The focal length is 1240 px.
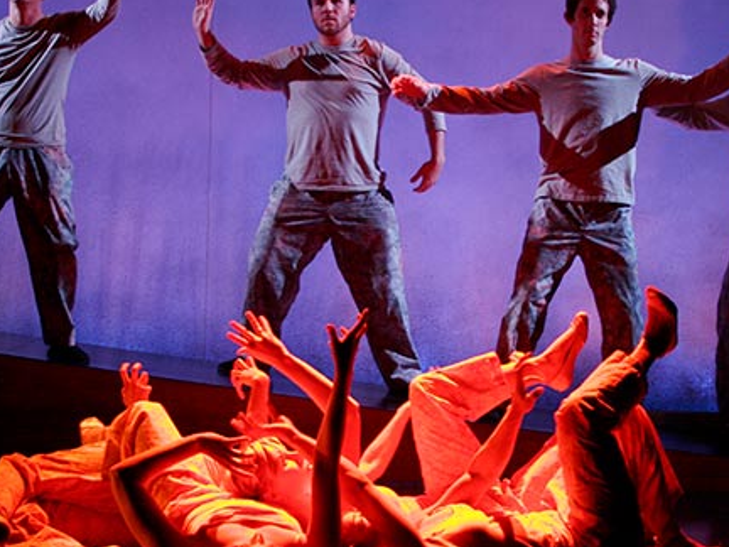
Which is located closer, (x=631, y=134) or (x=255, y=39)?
(x=631, y=134)

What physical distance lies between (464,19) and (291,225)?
2.15m

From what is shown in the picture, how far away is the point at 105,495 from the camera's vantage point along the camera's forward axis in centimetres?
376

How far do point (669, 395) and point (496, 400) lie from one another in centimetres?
353

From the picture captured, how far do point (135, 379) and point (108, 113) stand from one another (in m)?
3.48

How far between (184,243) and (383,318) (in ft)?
6.39

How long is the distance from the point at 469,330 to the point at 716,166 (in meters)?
1.69

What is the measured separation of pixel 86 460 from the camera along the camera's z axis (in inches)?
152

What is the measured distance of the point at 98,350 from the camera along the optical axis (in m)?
6.46

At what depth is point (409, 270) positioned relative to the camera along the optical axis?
7.12m

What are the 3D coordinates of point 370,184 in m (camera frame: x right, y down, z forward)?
(0.03, -0.40, 5.62)

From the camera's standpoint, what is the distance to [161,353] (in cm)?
705

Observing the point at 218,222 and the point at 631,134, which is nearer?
the point at 631,134

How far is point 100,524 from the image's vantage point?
150 inches

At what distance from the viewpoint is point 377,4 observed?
715 centimetres

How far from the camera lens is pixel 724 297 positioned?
5672mm

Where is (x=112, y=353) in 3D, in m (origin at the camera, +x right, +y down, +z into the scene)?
(-1.27, 0.40, 6.25)

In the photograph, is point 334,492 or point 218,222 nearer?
point 334,492

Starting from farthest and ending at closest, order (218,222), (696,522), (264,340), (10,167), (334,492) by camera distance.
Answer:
(218,222)
(10,167)
(696,522)
(264,340)
(334,492)

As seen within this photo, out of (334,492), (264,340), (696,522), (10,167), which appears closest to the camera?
(334,492)

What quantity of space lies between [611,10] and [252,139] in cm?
234

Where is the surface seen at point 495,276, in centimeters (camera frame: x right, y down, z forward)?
(75, 1, 710)

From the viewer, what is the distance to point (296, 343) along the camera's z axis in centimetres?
715
